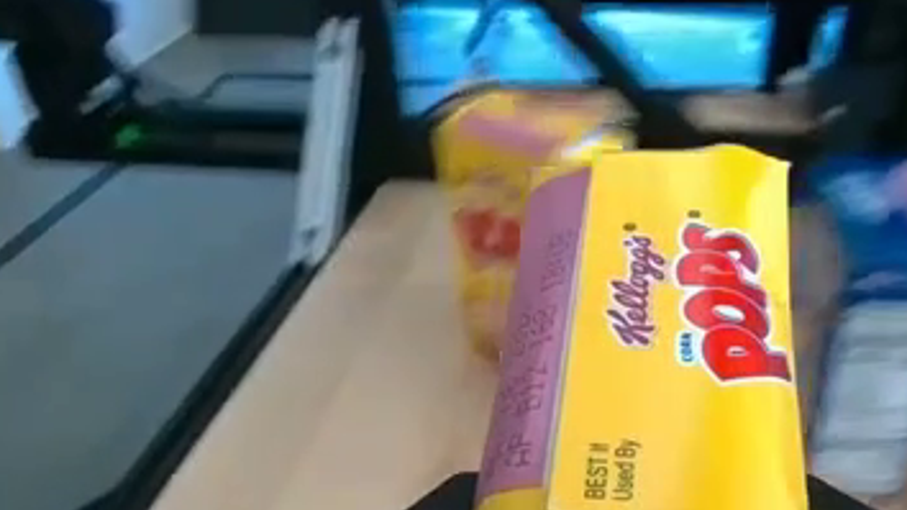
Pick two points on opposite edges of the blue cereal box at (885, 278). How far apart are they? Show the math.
Actual size ≈ 13.3 cm
Edge pixels: (885, 160), (885, 493)
Size in pixels = 493 - 160 = 333 px
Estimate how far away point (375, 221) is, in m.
0.543
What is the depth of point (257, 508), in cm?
35.5
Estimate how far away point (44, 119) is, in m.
0.615
